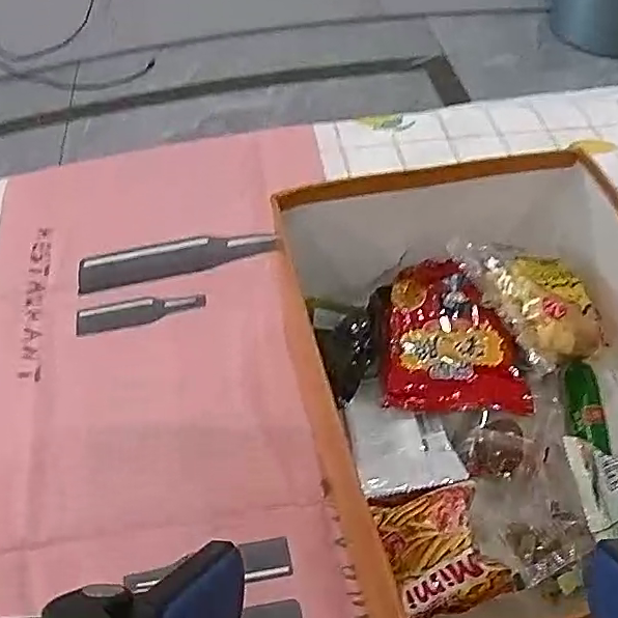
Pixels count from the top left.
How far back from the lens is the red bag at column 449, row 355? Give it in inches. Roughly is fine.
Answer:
That's 18 in.
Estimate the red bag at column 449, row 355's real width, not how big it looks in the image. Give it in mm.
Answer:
Looks like 77 mm.
